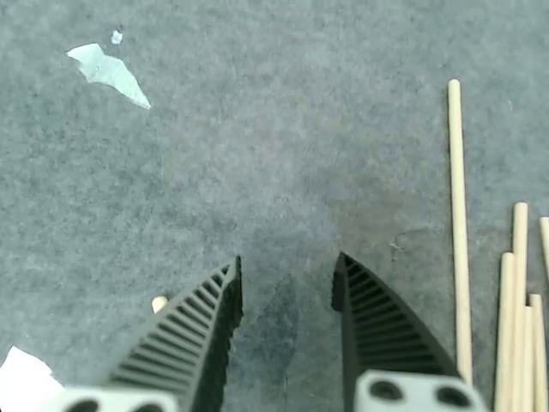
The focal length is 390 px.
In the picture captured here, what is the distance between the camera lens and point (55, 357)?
0.14m

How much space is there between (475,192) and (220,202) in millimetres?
125

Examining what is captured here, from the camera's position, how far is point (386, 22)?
0.677ft

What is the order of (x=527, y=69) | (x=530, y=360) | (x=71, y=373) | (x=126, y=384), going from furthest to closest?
1. (x=527, y=69)
2. (x=530, y=360)
3. (x=71, y=373)
4. (x=126, y=384)

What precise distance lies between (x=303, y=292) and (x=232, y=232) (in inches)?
1.53

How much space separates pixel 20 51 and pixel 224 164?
0.10m

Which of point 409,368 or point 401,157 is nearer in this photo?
point 409,368

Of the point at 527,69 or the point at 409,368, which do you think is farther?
the point at 527,69

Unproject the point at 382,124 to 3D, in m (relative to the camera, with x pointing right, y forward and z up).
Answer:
(0.053, 0.190, 0.040)

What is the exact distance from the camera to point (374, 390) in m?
0.07

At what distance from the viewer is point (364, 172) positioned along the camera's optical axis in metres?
0.18

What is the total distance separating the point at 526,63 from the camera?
0.22 meters

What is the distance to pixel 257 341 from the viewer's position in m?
0.15

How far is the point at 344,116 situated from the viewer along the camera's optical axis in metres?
0.19

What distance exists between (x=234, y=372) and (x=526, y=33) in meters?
0.24

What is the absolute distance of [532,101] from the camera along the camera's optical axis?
21.2 centimetres

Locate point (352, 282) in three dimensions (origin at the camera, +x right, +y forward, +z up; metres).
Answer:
(0.024, 0.115, -0.022)
